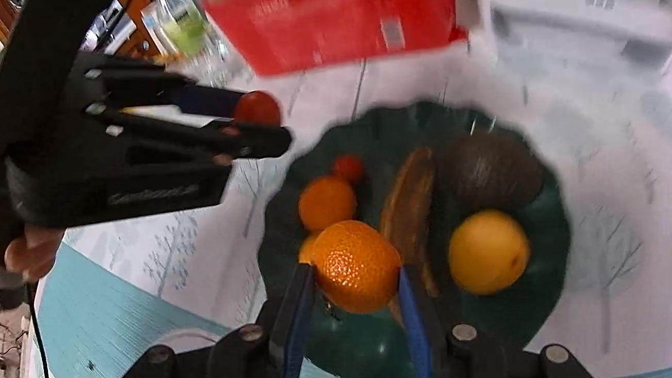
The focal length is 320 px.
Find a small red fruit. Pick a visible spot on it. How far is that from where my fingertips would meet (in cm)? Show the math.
Where the fingertips would meet: pixel (358, 276), depth ≈ 12.9 cm
Small red fruit: pixel (347, 166), depth ≈ 26.3 cm
Forward = object depth - fingertip depth = 26.3 - 12.9 = 13.4 cm
Right of the fingertips ≈ -0.8 cm
Down from the fingertips ≈ -5.6 cm
Total distance = sqrt(forward^2 + right^2 + down^2) = sqrt(13.4^2 + (-0.8)^2 + (-5.6)^2) = 14.5 cm
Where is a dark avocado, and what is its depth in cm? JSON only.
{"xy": [492, 170], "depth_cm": 19.5}
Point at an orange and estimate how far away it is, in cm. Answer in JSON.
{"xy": [356, 266], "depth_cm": 11.5}
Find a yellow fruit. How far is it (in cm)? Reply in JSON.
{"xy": [488, 252], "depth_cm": 17.4}
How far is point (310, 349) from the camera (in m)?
0.195
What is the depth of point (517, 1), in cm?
23.7
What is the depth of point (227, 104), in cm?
17.1
